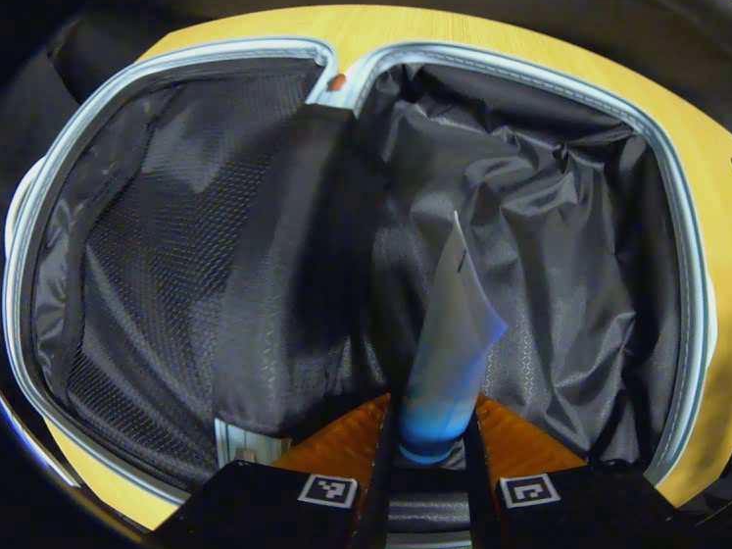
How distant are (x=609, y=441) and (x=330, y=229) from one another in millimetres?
235

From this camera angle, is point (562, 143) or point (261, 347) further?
point (562, 143)

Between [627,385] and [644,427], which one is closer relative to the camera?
[644,427]

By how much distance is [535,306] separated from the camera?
178 millimetres

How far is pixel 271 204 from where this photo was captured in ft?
0.363

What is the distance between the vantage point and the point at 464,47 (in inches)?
5.83

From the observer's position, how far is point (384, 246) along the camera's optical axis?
0.178 meters

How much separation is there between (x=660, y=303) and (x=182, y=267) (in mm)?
294

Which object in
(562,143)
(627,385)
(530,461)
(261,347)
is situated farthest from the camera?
(562,143)

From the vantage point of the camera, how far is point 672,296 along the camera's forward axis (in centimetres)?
12.8

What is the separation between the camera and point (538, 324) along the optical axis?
17.5 centimetres

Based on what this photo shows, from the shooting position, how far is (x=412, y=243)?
0.601ft

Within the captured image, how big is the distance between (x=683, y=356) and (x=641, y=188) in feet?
0.478

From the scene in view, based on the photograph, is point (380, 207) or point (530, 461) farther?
point (380, 207)

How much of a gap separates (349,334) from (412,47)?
203 millimetres

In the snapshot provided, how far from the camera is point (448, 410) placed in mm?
104

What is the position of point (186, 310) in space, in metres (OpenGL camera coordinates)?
(-0.096, -0.021, -0.146)

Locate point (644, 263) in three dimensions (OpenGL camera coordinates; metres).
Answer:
(0.195, 0.008, -0.158)

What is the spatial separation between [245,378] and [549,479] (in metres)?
0.104

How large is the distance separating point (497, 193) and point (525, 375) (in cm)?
13.9

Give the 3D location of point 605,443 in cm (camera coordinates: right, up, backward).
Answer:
(15.7, -14.0, -14.0)

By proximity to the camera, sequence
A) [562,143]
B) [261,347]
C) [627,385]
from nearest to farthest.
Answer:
[261,347], [627,385], [562,143]

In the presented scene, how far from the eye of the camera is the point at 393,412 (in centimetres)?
12.6
